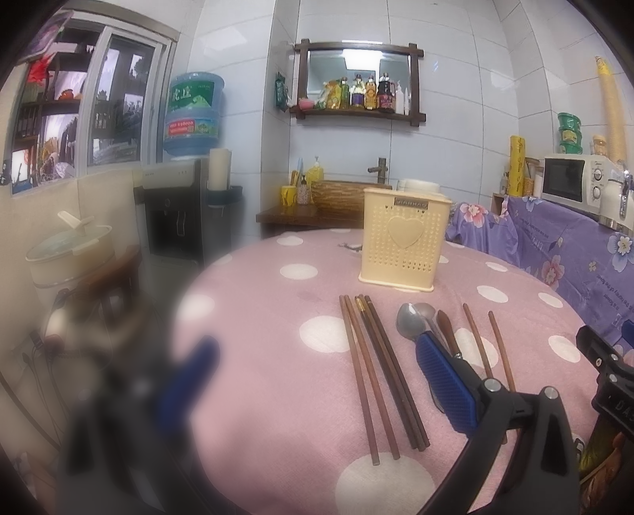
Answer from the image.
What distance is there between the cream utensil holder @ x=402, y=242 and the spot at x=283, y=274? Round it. 8 inches
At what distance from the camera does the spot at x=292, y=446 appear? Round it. 6 inches
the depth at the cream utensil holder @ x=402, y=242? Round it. 15 inches
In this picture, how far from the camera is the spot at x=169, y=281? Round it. 39 inches
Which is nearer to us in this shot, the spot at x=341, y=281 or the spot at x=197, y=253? the spot at x=341, y=281
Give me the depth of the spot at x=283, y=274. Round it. 17 inches
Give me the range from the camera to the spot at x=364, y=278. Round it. 16 inches
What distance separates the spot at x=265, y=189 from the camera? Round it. 43 inches
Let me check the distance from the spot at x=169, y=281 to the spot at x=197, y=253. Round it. 9 inches
